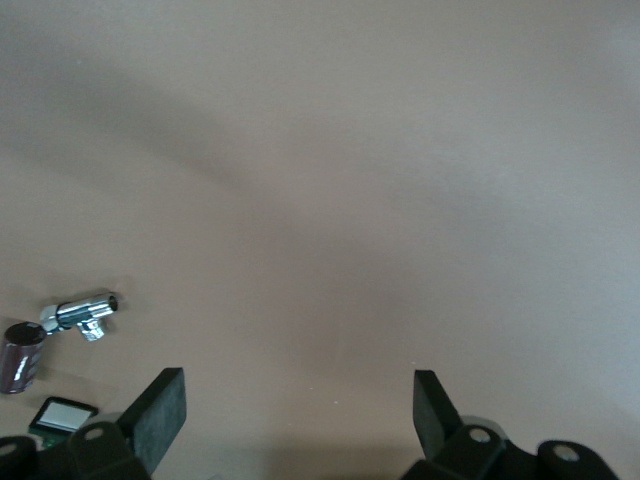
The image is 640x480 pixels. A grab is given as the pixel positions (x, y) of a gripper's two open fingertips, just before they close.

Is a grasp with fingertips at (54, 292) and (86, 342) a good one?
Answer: Yes

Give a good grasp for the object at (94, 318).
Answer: [[75, 288], [101, 341]]

